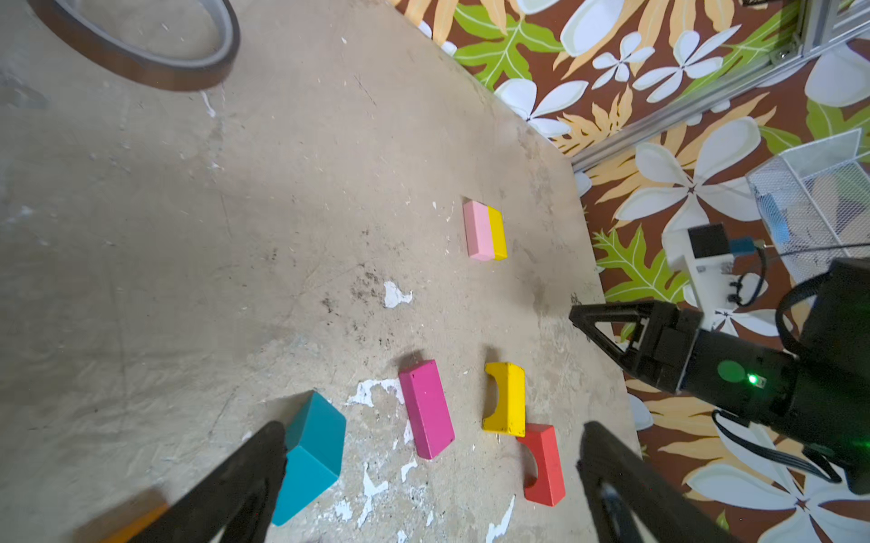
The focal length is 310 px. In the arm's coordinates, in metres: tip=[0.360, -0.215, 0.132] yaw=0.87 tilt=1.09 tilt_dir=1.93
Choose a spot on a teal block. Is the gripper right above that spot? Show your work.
Teal block: pixel (311, 456)
Spot straight below the gripper: (301, 433)
Error right in the picture ≈ 0.004 m
Error up in the picture ≈ -0.010 m
Picture right, in the arm's axes = (cos(yaw), sin(yaw)) = (cos(0.87), sin(0.87)) = (0.645, 0.764)
Picture up, in the arm's axes = (-sin(yaw), cos(yaw)) = (-0.764, 0.645)
Move = error right × picture right + error up × picture up = 0.004 × (0.645, 0.764) + (-0.010) × (-0.764, 0.645) = (0.010, -0.003) m
Target = tip + move = (0.360, -0.215) + (0.010, -0.003) = (0.370, -0.218) m
Length of the move = √(0.010² + (-0.003)²) = 0.010 m
Lined up (within 0.02 m)? 0.010 < 0.02, so yes
